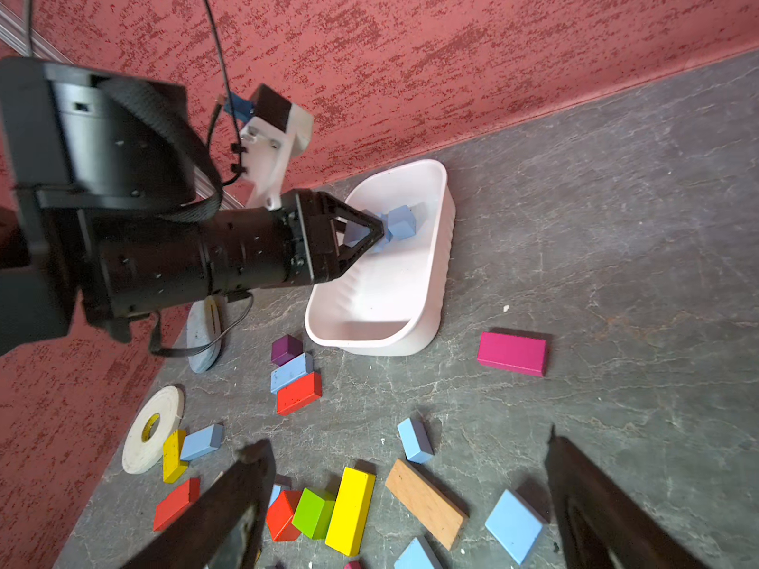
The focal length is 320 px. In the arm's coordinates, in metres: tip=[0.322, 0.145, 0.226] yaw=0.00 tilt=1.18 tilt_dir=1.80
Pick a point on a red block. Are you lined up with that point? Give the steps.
Red block: at (303, 392)
Spot straight below the gripper: (538, 509)
Error right in the image ≈ -0.254 m
Error up in the image ≈ 0.120 m
Image right, in the arm's axes = (cos(yaw), sin(yaw)) = (cos(0.00), sin(0.00)) = (1.000, 0.000)
Image up, in the arm's axes = (-sin(yaw), cos(yaw)) = (0.000, 1.000)
Move = error right · image right + error up · image up = -0.254 · (1.000, 0.000) + 0.120 · (0.000, 1.000) = (-0.254, 0.120) m
Target = tip + move = (0.322, 0.145) + (-0.254, 0.120) = (0.068, 0.265) m
Distance to move = √((-0.254)² + 0.120²) = 0.281 m
Lined up (within 0.02 m)? 0.281 ≥ 0.02, so no
